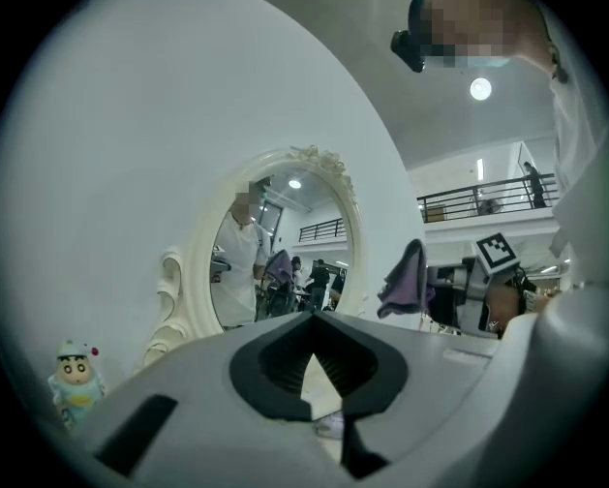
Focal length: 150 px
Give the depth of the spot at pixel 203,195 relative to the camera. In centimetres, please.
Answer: About 24.6 centimetres
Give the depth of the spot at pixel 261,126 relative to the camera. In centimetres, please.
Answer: About 30.8 centimetres
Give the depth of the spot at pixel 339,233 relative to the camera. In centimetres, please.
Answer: About 52.2 centimetres
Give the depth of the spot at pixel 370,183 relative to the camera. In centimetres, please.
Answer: About 62.1 centimetres
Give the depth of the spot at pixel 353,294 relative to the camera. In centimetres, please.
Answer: About 50.1 centimetres
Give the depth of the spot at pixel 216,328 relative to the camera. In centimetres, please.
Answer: About 24.1 centimetres
